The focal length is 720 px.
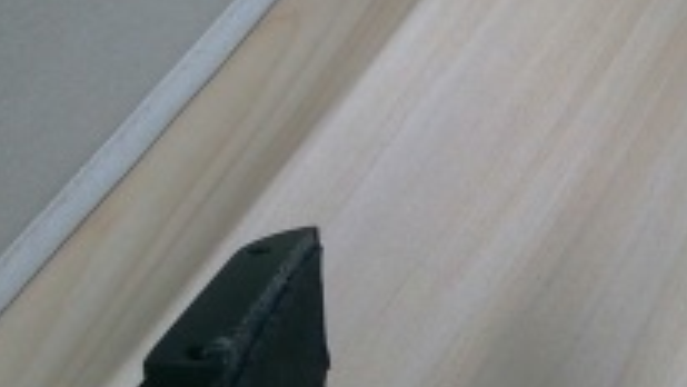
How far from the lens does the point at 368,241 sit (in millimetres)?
190

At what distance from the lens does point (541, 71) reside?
0.206 meters

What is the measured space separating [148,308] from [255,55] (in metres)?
0.079

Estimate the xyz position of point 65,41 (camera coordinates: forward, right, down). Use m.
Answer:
(0.174, -0.060, -0.033)

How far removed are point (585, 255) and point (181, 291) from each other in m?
0.103

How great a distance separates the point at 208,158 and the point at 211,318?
130mm

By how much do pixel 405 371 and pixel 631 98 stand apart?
0.101m

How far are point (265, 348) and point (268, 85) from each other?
14.5 centimetres

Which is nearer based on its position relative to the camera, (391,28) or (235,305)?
(235,305)

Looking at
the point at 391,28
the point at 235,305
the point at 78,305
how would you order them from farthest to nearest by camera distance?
the point at 391,28
the point at 78,305
the point at 235,305

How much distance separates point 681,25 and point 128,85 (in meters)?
0.158

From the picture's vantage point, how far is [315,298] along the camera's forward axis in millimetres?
100

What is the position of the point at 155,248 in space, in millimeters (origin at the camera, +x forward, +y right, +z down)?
(196, -47, 14)

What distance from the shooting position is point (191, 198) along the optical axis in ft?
0.662

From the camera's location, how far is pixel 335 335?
0.590 feet

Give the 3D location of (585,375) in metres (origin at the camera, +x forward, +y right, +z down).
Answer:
(0.166, 0.058, 0.044)

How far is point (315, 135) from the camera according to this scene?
0.675 ft

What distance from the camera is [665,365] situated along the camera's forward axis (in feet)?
0.539

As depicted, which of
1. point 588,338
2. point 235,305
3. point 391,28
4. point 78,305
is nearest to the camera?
point 235,305

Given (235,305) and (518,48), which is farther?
(518,48)

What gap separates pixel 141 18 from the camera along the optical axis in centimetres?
19.0

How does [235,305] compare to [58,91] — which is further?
[58,91]

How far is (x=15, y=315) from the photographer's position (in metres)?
0.192
